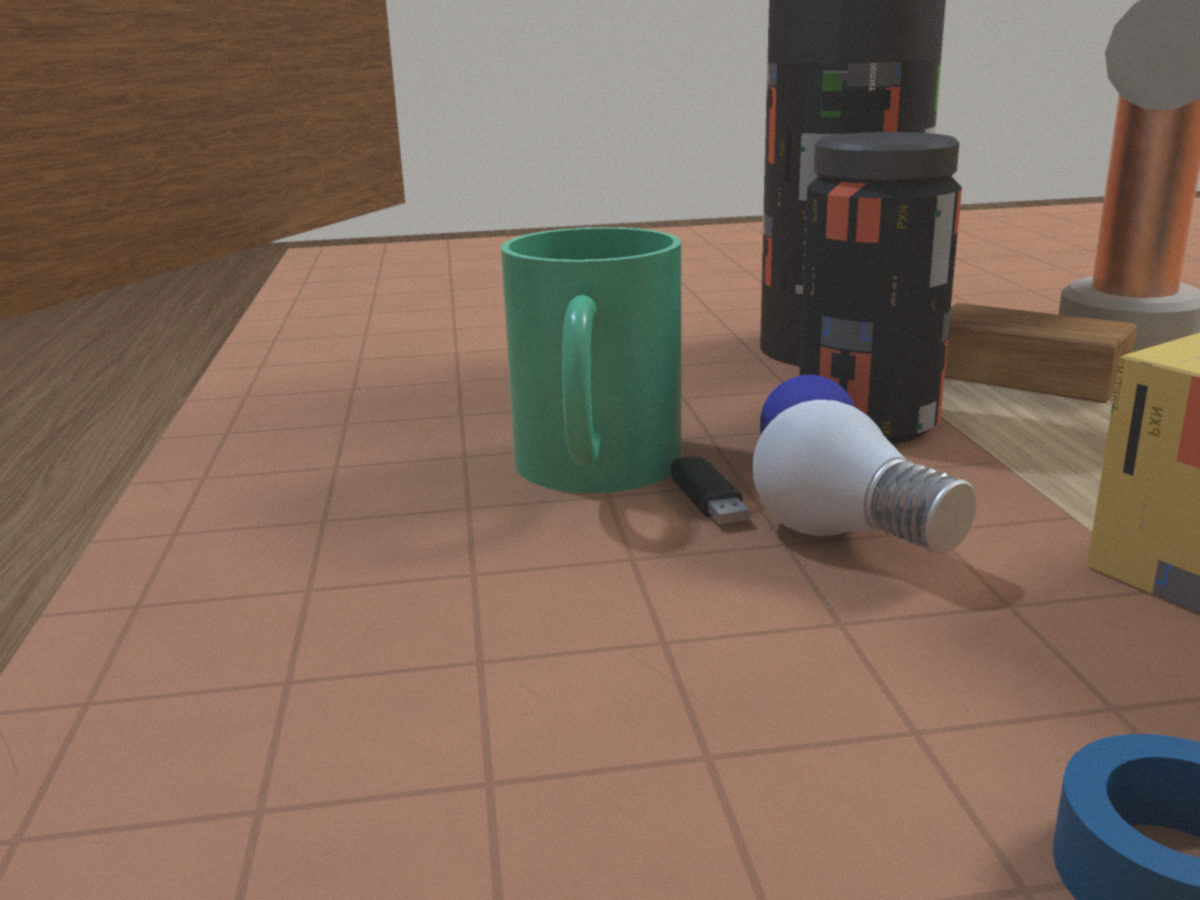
Depth estimate for pixel (269, 508), please. Answer in m. Leave out the unit.
0.425

Depth estimate for the block at (1037, 351), please. Answer in m. Leave out the unit.
0.519

Depth estimate for the jar at (882, 273), please. Answer in m. Leave out the unit.
0.435

